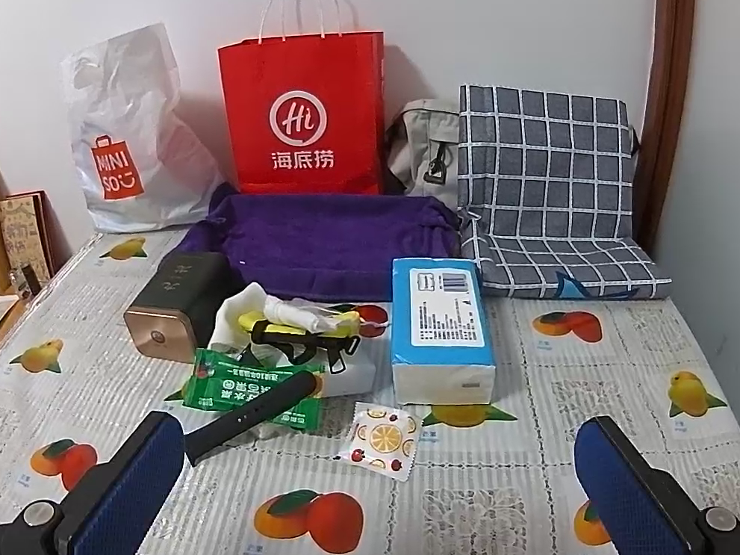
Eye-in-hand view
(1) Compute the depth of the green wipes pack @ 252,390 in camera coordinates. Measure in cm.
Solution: 38 cm, roughly.
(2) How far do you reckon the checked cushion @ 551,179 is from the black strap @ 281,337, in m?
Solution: Estimated: 0.44 m.
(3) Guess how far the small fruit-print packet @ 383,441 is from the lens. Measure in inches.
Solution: Roughly 15 in from the viewpoint.
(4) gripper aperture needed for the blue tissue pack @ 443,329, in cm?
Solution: My estimate is 9 cm.
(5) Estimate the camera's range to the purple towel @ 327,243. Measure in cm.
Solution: Close to 64 cm.
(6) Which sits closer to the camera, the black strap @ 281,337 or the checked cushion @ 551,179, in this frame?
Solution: The black strap sits closer.
